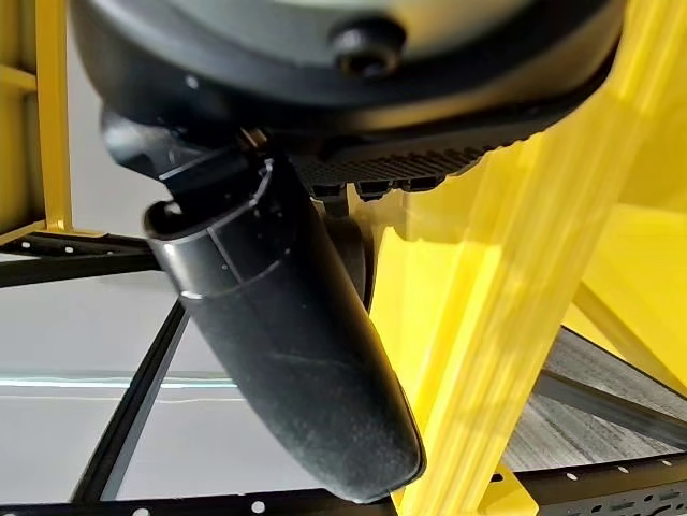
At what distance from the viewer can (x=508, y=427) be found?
5.82 inches

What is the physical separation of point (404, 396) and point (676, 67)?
14.1 centimetres

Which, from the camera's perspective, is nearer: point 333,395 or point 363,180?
point 333,395

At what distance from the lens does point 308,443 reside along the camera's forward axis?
6.4 cm

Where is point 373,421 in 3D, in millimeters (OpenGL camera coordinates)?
(6, -33, -67)

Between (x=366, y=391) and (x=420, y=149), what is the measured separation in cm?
5.0

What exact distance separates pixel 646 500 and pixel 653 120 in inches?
11.46

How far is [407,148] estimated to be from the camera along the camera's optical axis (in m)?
0.064

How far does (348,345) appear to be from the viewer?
0.205 feet

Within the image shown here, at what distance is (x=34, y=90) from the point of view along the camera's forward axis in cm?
44.3

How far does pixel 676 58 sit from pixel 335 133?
0.423 ft

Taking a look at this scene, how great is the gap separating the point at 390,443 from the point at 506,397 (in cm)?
9.4

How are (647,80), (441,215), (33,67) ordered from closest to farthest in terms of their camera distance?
(647,80) → (441,215) → (33,67)

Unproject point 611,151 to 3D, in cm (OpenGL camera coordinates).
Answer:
(8.8, 3.8, -10.8)

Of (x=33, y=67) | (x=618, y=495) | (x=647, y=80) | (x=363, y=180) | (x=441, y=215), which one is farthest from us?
(x=33, y=67)

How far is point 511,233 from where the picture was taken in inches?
4.37

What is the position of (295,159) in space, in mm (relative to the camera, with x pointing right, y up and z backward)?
(-10, 22, -68)

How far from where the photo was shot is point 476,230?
121 mm

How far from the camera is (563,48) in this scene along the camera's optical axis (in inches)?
1.89

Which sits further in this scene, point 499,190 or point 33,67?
point 33,67

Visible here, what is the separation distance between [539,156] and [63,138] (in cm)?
63.2

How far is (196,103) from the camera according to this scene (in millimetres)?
48

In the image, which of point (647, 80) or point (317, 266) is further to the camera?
point (647, 80)
